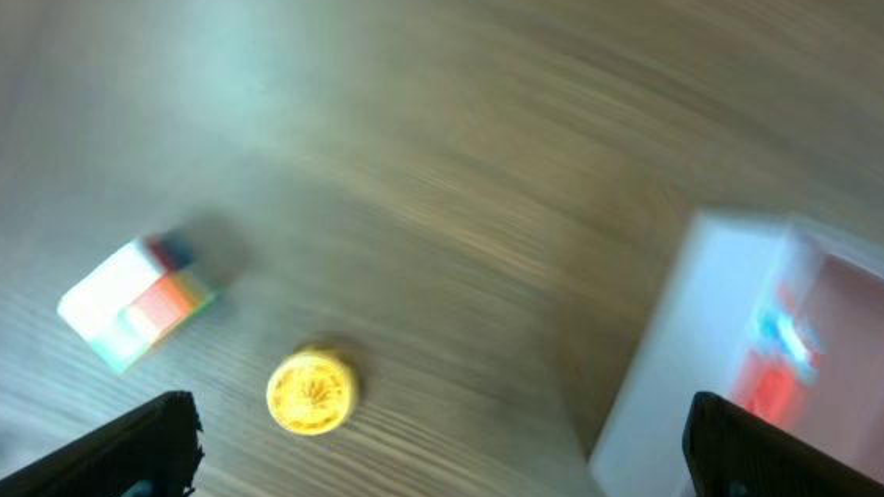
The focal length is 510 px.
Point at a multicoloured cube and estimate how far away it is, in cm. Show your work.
Location: (141, 292)
Edge pixels: (85, 338), (190, 254)
Size in the image = sqrt((190 - 85)^2 + (338 - 254)^2) = 134 px
Actual size ≈ 7.4 cm
Depth = focal length * actual size / size in the image = 510 * 7.4 / 134 = 28.2 cm
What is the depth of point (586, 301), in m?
0.341
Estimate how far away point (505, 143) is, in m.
0.328
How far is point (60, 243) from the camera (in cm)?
31.6
